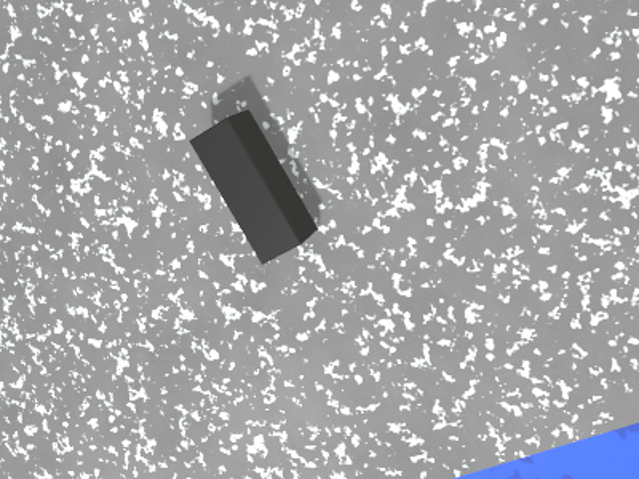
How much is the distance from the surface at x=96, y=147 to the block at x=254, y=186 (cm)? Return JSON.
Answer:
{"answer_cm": 9.7}
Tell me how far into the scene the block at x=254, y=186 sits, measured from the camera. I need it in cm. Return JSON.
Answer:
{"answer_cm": 35.0}
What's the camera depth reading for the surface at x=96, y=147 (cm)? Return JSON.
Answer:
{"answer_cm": 39.7}
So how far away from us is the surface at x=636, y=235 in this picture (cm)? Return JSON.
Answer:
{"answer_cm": 33.3}
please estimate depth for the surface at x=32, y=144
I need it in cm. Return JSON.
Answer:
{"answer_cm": 40.8}
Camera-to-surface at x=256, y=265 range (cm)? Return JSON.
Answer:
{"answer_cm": 39.0}
